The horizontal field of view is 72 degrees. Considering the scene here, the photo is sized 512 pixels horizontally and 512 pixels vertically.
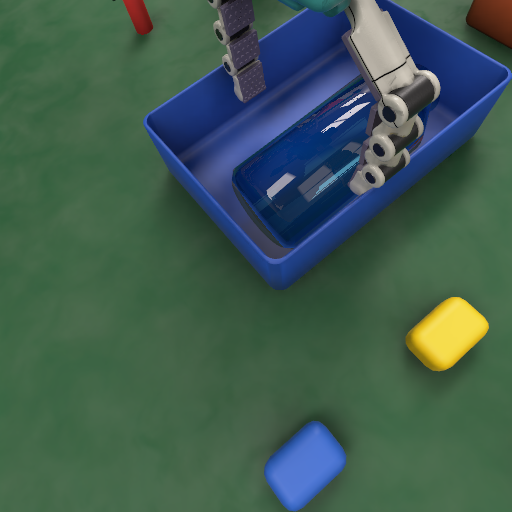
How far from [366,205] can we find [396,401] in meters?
0.13

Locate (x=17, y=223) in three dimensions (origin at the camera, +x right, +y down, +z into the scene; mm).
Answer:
(-213, -29, 315)

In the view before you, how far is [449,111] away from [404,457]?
0.27 metres

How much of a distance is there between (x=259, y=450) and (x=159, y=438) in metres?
0.07

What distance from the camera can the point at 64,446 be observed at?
24.0 cm

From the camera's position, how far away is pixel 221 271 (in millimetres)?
276

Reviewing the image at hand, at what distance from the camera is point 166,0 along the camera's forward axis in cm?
41.3

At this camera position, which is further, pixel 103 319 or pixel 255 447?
pixel 103 319

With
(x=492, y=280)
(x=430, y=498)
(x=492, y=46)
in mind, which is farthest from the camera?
(x=492, y=46)

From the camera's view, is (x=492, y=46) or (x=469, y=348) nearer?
(x=469, y=348)

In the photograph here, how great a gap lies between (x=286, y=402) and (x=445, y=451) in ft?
0.33

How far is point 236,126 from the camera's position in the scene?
1.064 feet

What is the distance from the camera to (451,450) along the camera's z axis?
0.21 meters

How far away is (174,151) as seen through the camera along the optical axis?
309 millimetres

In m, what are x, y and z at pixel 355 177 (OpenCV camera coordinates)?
(0.061, -0.048, 0.214)

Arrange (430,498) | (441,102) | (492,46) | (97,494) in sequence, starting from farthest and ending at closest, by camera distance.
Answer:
1. (492,46)
2. (441,102)
3. (97,494)
4. (430,498)

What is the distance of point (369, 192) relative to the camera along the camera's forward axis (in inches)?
8.68

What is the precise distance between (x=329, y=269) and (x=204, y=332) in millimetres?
104

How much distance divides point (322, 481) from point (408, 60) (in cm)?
21.7

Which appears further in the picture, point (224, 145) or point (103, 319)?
point (224, 145)

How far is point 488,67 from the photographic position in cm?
25.3

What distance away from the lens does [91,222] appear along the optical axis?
0.31 metres

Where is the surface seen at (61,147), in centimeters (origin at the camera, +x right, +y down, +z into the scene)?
(-19.0, -10.6, 34.4)
